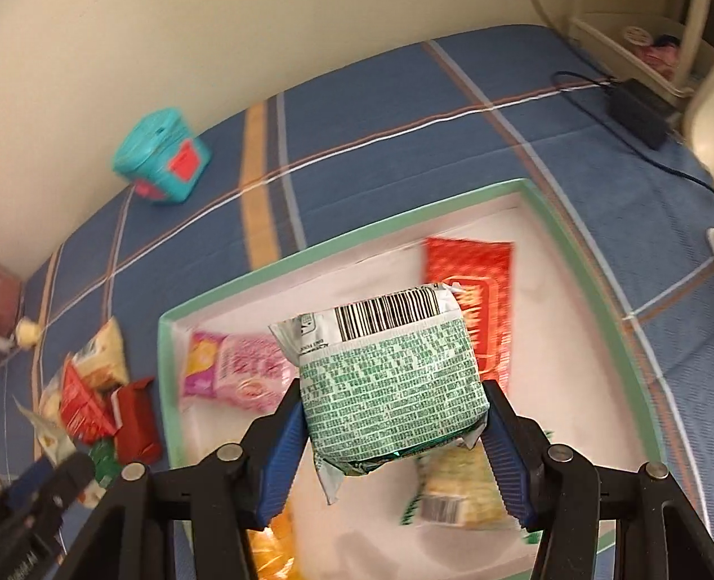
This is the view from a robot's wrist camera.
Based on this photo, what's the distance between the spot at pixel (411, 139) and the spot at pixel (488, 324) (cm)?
Around 17.7 cm, point to point.
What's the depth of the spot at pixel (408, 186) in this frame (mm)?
I'd say 258 mm.
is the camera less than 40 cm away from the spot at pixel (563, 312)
Yes.
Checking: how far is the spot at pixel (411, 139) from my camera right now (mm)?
The depth is 278 mm.
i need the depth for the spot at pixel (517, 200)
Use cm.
About 22.0 cm from the camera.
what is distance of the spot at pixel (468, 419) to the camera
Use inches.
It's about 3.7 in away.
